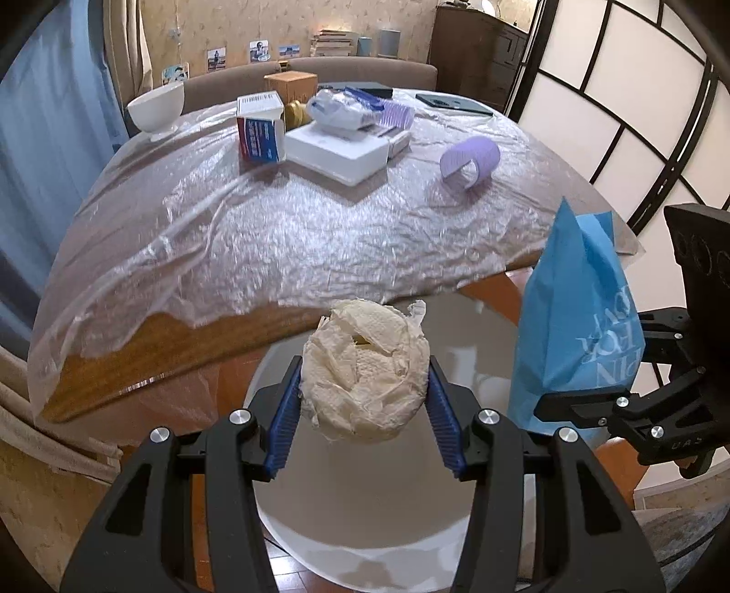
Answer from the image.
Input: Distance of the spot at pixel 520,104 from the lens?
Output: 0.87 meters
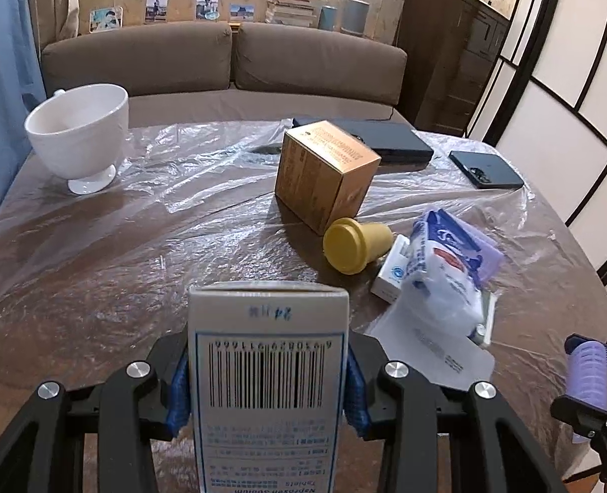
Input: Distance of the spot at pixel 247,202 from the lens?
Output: 0.23 meters
